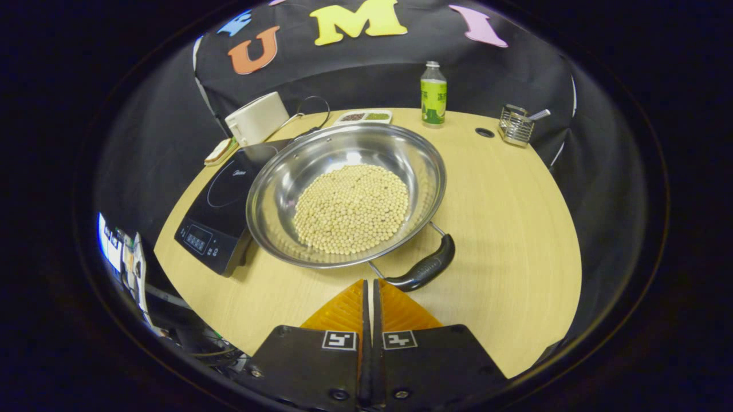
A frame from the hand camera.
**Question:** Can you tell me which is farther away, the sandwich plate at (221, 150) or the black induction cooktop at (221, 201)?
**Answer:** The sandwich plate

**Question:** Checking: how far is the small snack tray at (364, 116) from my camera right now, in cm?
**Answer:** About 49.1 cm

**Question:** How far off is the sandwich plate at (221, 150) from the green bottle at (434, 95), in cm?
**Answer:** About 72.5 cm

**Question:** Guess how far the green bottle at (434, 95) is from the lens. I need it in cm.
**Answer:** About 33.2 cm

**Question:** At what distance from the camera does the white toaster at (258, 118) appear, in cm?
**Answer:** About 46.0 cm

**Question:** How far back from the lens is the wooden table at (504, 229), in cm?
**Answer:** About 21.7 cm

